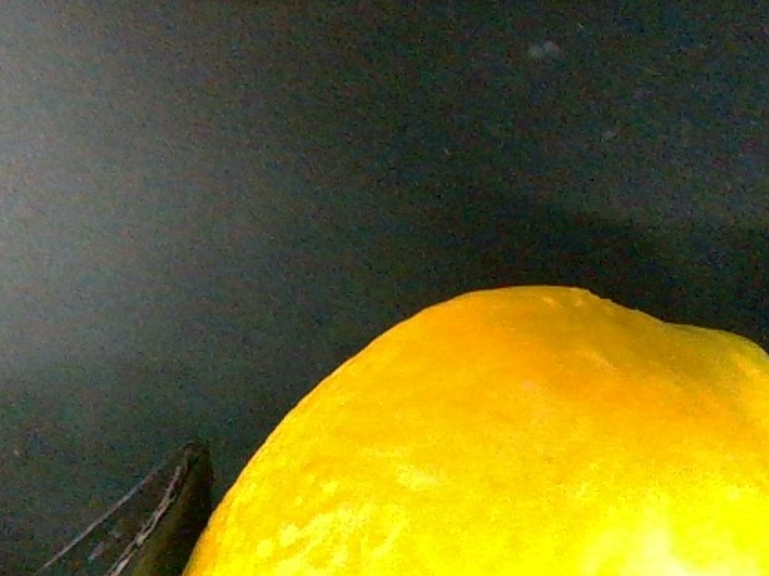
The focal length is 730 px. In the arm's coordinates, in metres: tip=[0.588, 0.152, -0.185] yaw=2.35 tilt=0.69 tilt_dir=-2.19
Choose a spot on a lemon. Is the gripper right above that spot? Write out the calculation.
Lemon: pixel (498, 538)
Where the gripper would land: (463, 470)
Offset right in the picture ≈ 0.006 m
Offset up in the picture ≈ -0.003 m
Picture right, in the arm's axes = (cos(yaw), sin(yaw)) = (cos(2.35), sin(2.35)) = (-0.703, 0.711)
Picture up, in the arm's axes = (-sin(yaw), cos(yaw)) = (-0.711, -0.703)
Move = offset right × picture right + offset up × picture up = 0.006 × (-0.703, 0.711) + (-0.003) × (-0.711, -0.703) = (-0.002, 0.006) m
New position = tip + move = (0.588, 0.152) + (-0.002, 0.006) = (0.586, 0.158) m
Length of the move = √((-0.002)² + 0.006²) = 0.006 m
Lined up (within 0.02 m)? 0.006 < 0.02, so yes
